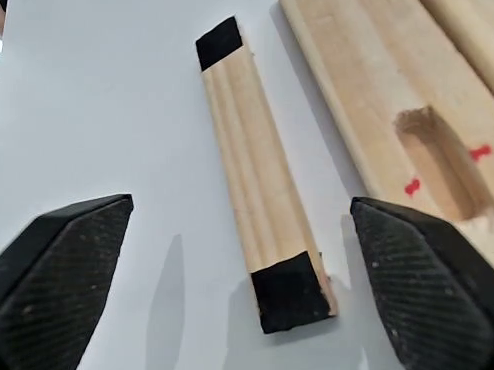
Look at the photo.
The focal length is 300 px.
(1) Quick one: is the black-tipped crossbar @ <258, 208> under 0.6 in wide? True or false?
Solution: False.
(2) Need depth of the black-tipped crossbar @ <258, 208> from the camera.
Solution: Approximately 12.5 cm.
